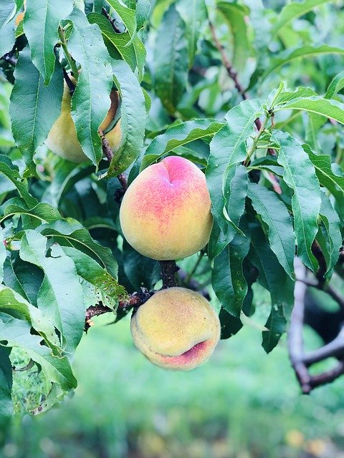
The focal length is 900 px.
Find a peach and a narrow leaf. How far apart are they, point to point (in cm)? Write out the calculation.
Peach: at (167, 210), depth ≈ 64.0 cm
Narrow leaf: at (301, 194), depth ≈ 61.7 cm
Offset across the image ≈ 9.2 cm
Depth offset = 64.0 − 61.7 = 2.3 cm
Straight-line distance = √(offset across the image² + depth offset²) = √(9.2² + 2.3²) = 9.5 cm
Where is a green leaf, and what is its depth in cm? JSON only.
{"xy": [89, 83], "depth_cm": 62.1}
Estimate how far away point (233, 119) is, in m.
0.625
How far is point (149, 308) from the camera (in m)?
0.673
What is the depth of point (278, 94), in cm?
65.5
